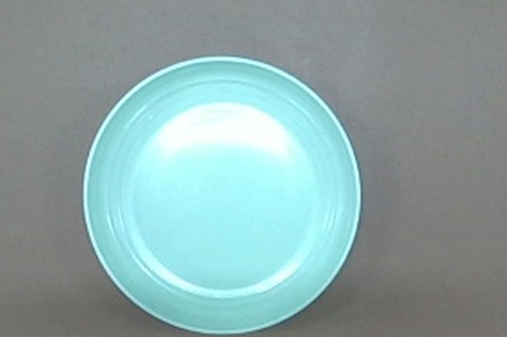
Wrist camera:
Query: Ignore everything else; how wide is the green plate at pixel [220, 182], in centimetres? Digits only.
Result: 19.7
